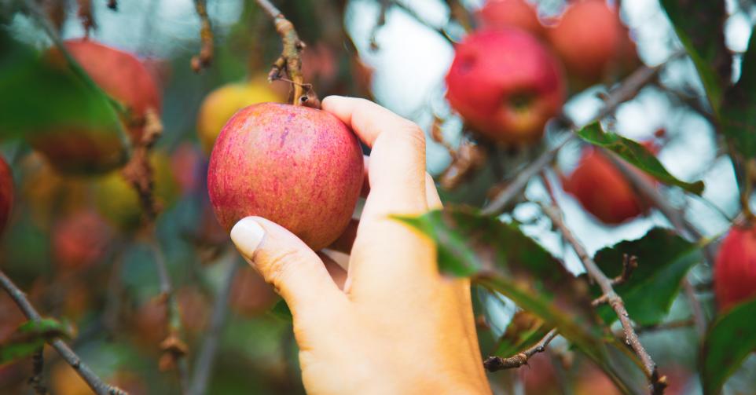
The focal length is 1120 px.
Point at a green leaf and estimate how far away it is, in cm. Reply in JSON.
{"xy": [635, 156], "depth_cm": 53.2}
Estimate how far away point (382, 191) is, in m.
0.503
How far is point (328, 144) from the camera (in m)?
0.516
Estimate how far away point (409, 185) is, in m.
0.505
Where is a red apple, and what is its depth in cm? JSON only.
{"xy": [286, 170], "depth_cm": 50.8}
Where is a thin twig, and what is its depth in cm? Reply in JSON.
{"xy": [552, 153], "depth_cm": 68.6}
